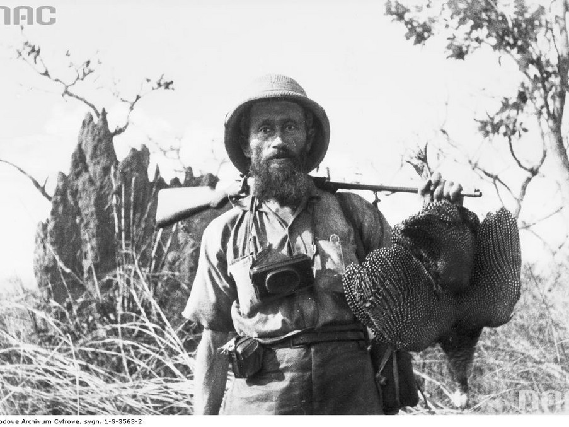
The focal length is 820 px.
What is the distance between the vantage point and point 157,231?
464cm

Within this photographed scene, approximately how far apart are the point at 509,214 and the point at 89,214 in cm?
273

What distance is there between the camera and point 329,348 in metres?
2.69

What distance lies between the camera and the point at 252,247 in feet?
9.19

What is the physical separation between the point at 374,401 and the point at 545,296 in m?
2.08

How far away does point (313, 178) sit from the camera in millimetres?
3050

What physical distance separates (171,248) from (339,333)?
210 centimetres

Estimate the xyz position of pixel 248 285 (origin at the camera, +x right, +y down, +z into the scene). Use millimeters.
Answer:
(-120, 240, 2750)

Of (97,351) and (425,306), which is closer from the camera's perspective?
(425,306)

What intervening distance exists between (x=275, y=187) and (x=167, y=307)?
1.86m

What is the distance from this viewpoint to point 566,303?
4.45 meters

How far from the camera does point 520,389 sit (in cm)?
430

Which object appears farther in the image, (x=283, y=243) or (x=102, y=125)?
(x=102, y=125)

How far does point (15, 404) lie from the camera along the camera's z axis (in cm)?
427

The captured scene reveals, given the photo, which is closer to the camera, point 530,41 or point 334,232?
point 334,232

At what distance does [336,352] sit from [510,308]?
572 millimetres

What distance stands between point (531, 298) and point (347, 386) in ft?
7.30

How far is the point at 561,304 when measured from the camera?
446 centimetres

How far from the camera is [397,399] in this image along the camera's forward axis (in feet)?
9.18

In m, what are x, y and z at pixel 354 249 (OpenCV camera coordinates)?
(0.24, 0.12, 2.84)

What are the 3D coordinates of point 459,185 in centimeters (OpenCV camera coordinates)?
(56, -9, 264)
